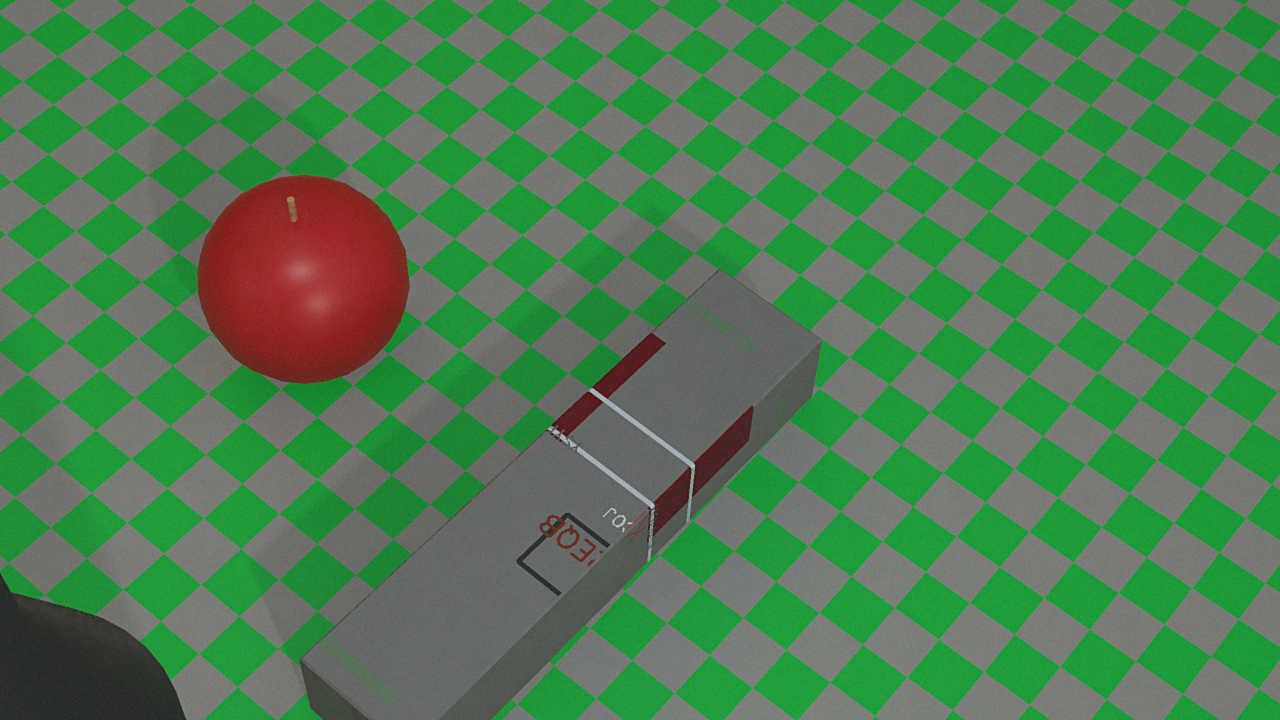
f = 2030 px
camera depth of the point at column 654, row 338 (centimetres) = 68.5
viewer distance to the box at column 569, row 517 (centimetres) = 64.4
range to the point at column 770, row 333 (centimetres) = 68.8
measured distance the box at column 569, row 517 to the point at column 563, row 46 (centimetres) = 24.1
the point at column 1148, row 297 distance from lens (centimetres) = 74.8
